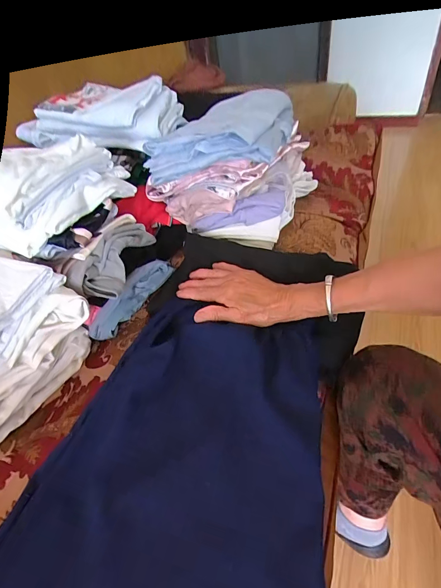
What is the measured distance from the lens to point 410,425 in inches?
13.09

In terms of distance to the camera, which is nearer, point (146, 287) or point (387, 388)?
point (387, 388)

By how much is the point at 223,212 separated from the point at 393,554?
649 mm

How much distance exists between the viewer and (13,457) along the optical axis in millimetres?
359

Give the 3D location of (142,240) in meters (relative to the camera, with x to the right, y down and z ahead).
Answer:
(-0.123, -0.084, 0.525)

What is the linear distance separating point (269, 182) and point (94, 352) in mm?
385

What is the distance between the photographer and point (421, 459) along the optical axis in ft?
1.08

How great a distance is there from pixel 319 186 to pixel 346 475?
0.53m

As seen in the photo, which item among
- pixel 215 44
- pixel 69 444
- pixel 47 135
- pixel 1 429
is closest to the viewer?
pixel 69 444

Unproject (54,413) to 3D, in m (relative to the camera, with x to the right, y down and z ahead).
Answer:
(-0.196, 0.142, 0.396)

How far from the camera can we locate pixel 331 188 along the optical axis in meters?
0.69

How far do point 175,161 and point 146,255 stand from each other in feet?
0.55

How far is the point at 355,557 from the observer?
578mm

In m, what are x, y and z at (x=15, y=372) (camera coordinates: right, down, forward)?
(-0.234, 0.090, 0.381)

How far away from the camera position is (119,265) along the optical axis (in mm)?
469

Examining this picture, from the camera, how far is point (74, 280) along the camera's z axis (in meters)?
0.44

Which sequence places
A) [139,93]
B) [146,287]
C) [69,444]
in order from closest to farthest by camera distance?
[69,444]
[146,287]
[139,93]

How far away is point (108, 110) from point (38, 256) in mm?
343

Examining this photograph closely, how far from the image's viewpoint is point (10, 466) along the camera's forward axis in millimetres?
350

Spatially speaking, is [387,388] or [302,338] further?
[302,338]

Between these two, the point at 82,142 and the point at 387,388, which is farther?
the point at 82,142

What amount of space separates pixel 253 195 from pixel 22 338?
1.295ft

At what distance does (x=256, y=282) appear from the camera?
1.431ft
